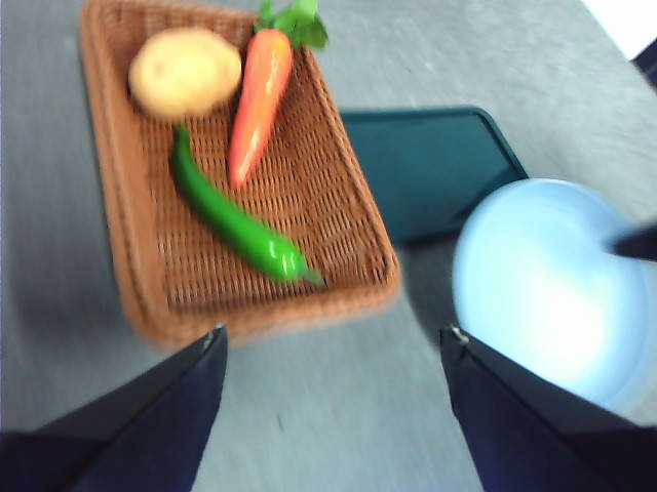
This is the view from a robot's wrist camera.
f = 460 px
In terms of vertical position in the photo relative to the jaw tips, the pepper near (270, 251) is further up.
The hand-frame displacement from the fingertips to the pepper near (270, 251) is 49 mm left, 52 mm down and 206 mm forward.
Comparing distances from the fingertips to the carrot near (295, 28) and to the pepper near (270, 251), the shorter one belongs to the pepper.
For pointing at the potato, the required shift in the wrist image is up.
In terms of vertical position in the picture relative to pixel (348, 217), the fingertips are further down.
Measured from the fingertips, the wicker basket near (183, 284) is 233 mm away.
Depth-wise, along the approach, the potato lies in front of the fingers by 271 mm.
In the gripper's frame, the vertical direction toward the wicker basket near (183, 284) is down.
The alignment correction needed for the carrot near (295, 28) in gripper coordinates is 36 mm left and 108 mm up.
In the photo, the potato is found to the left of the gripper.
